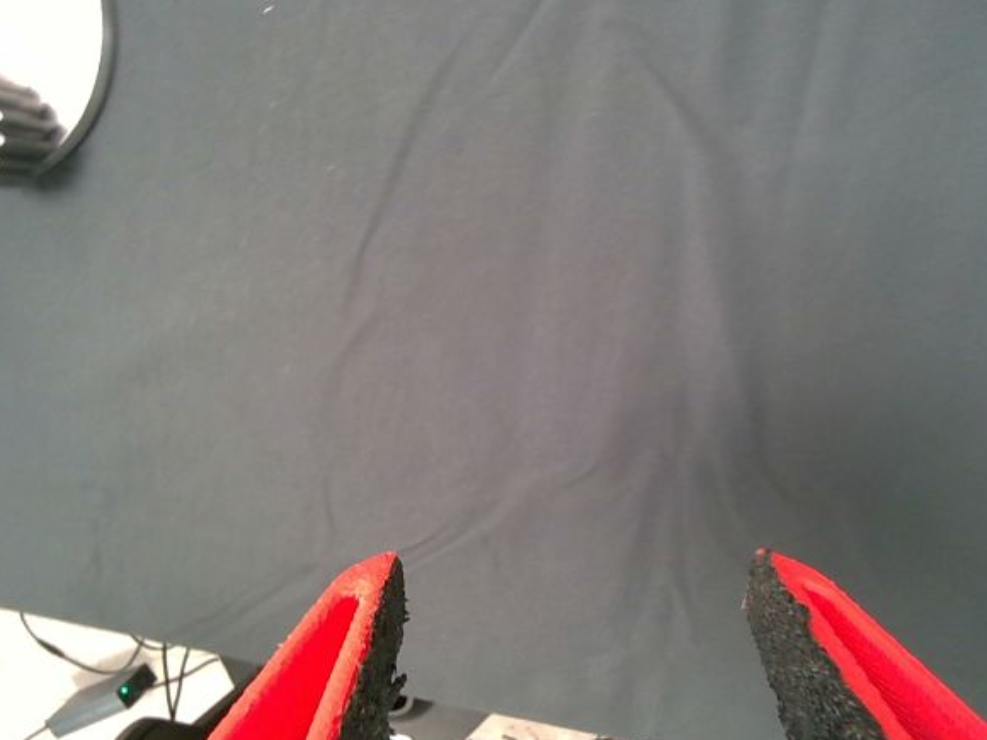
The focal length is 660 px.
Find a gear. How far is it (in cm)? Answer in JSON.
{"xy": [12, 126], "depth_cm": 24.8}
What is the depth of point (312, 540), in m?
0.309
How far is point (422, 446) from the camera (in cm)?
29.1
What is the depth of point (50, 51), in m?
0.256
